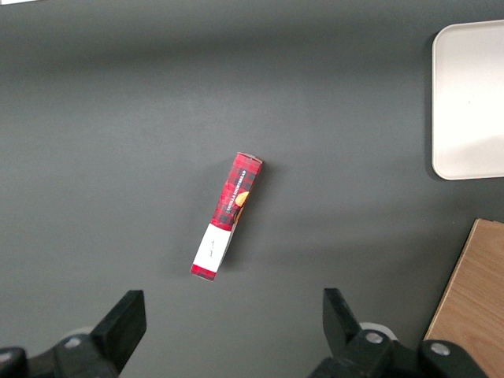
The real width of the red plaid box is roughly 4.1 cm.
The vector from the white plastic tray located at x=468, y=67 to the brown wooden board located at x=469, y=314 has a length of 42.1 cm.
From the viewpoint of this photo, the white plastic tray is 52.4 cm away.
